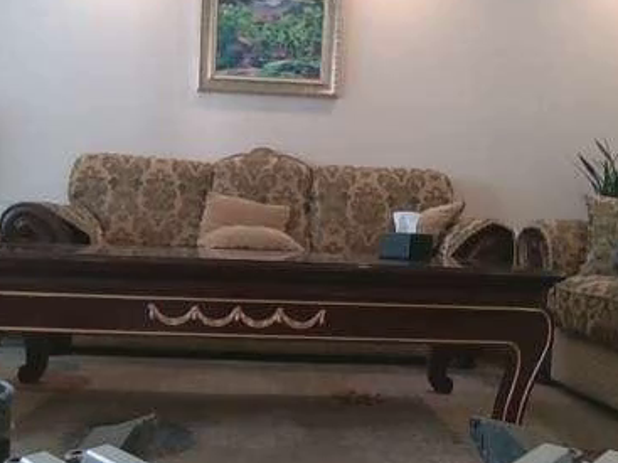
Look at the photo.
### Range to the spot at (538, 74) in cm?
About 397 cm from the camera.

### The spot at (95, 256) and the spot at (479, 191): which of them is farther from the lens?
It's the spot at (479, 191).

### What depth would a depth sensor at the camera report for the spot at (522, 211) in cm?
Somewhere near 396 cm.

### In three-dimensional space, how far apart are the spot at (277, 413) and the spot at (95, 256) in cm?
I'd say 83 cm.

